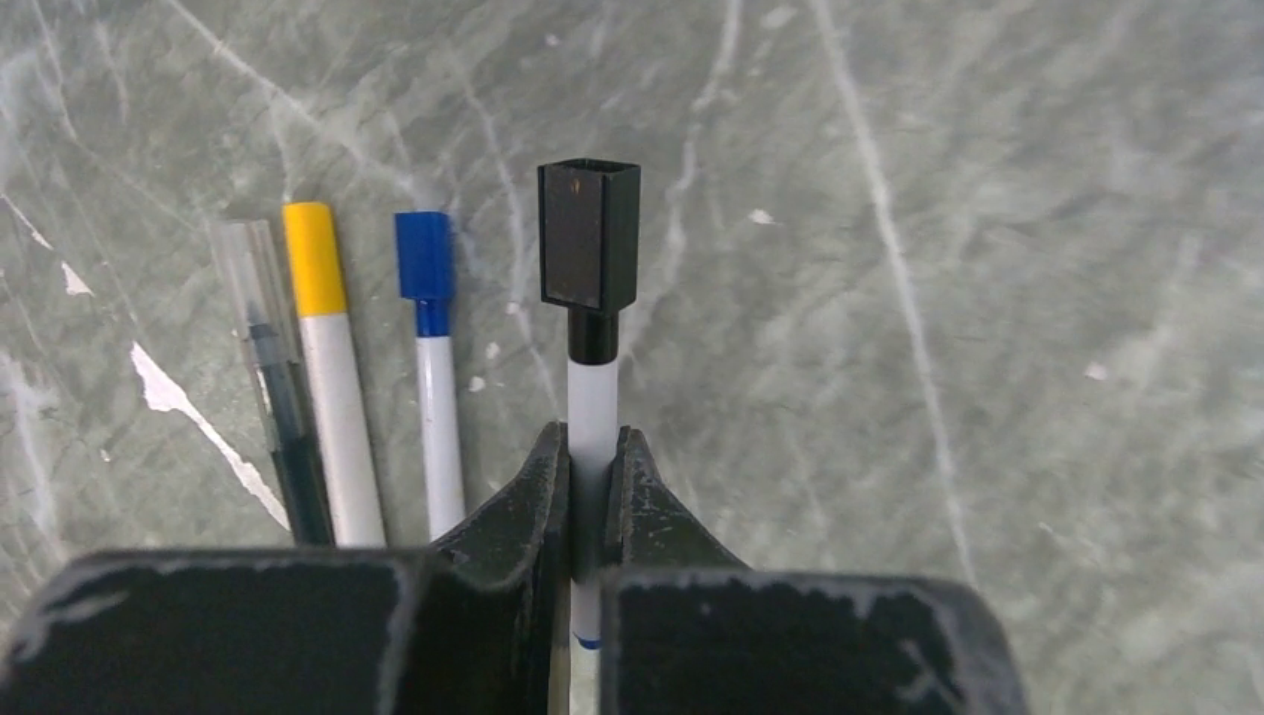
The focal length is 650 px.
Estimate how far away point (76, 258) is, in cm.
18.0
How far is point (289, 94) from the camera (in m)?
0.177
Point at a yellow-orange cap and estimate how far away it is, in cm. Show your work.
Location: (304, 216)
Opposite edges: (306, 202), (322, 313)
Size in the image = √((322 - 306)² + (313 - 202)²) = 112 px
True size ≈ 3.0 cm
Distance = focal length · true size / size in the image = 650 · 3.0 / 112 = 17.4 cm
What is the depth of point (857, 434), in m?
0.187
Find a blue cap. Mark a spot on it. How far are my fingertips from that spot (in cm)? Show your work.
Where the fingertips would meet: pixel (603, 437), depth ≈ 14.9 cm
Blue cap: pixel (424, 246), depth ≈ 16.9 cm
Ahead = object depth - fingertip depth = 16.9 - 14.9 = 2.0 cm
Right of the fingertips ≈ -4.8 cm
Down from the fingertips ≈ -4.8 cm
Distance = √(ahead² + right² + down²) = √(2.0² + (-4.8)² + (-4.8)²) = 7.1 cm
